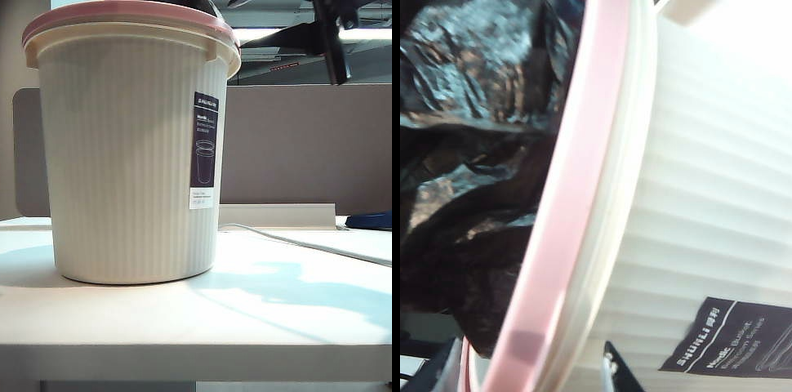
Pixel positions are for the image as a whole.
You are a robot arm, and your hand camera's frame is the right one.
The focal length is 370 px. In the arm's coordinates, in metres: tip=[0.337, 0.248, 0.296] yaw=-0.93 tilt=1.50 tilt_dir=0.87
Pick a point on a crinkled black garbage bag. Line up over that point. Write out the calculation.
Crinkled black garbage bag: pixel (436, 138)
Where the gripper would land: (577, 347)
Error right in the picture ≈ 0.001 m
Error up in the picture ≈ 0.065 m
Picture right, in the arm's axes = (cos(yaw), sin(yaw)) = (cos(-0.93), sin(-0.93)) = (0.598, -0.802)
Picture up, in the arm's axes = (-sin(yaw), cos(yaw)) = (0.802, 0.598)
Move = error right × picture right + error up × picture up = 0.001 × (0.598, -0.802) + 0.065 × (0.802, 0.598) = (0.053, 0.038) m
Goal = tip + move = (0.337, 0.248) + (0.053, 0.038) = (0.390, 0.286) m
Length of the move = √(0.053² + 0.038²) = 0.065 m
Lined up before the move (within 0.02 m)? 0.065 ≥ 0.02, so no
